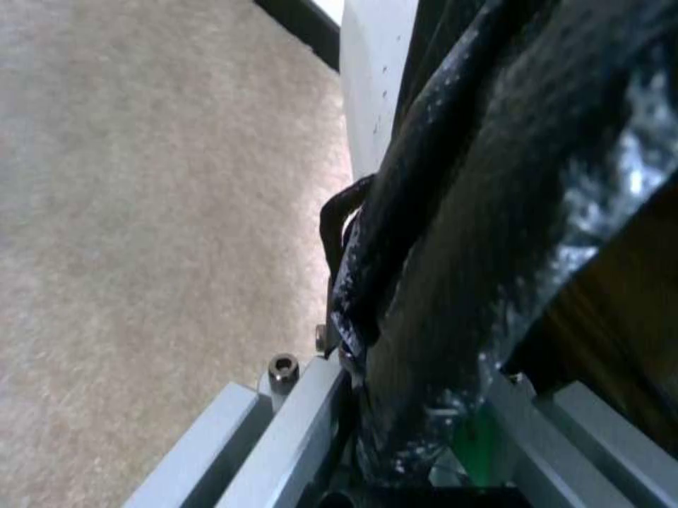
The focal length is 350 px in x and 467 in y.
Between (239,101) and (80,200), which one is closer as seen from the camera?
(80,200)

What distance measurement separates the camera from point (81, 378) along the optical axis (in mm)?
306

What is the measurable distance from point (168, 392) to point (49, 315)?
0.375ft

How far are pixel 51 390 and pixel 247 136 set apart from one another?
0.907 ft

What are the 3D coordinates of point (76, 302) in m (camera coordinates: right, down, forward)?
(-0.238, 0.031, 0.311)

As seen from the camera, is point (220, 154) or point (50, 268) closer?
point (50, 268)

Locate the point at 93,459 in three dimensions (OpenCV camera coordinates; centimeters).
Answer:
(-21.7, 13.5, 30.3)

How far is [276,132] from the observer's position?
0.46 metres

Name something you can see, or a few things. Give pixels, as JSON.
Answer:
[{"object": "trash bin", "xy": [368, 78]}]

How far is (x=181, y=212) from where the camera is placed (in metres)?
0.37

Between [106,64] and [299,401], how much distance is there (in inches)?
15.96

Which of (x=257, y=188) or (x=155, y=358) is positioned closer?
(x=155, y=358)

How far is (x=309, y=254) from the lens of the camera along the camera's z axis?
0.46 metres

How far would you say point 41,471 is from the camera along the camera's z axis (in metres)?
0.28

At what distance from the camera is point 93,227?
326 mm

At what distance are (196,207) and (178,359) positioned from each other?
12.5cm

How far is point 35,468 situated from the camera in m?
0.28

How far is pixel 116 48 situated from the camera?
0.36m
